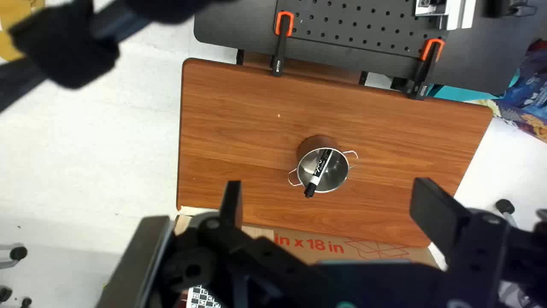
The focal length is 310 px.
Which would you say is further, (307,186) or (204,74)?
(307,186)

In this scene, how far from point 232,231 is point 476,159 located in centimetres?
154.6

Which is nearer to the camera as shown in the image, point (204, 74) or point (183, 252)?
point (183, 252)

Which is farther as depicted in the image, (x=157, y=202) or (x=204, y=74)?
(x=157, y=202)

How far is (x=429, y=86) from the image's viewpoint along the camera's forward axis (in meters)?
0.586

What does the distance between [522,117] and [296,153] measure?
927 millimetres

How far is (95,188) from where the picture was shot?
1552mm

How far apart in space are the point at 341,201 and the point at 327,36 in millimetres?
347

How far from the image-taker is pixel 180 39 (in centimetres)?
123.7

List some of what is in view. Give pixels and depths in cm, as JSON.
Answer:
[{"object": "cardboard", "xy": [314, 246], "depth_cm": 67.2}, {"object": "pot", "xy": [308, 146], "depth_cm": 61.0}, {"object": "marker", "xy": [319, 170], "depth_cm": 62.1}]

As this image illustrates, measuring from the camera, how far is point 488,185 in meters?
1.420

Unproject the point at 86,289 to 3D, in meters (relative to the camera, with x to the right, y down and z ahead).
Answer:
(-1.126, 0.806, 1.880)

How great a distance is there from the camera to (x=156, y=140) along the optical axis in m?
1.428

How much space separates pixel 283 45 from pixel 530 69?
3.367 ft

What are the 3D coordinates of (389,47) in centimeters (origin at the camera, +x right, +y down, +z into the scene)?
(20.9, -19.4, 56.5)

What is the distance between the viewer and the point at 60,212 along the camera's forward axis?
1.626 metres

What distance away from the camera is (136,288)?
0.083 meters

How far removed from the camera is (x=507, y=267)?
113mm
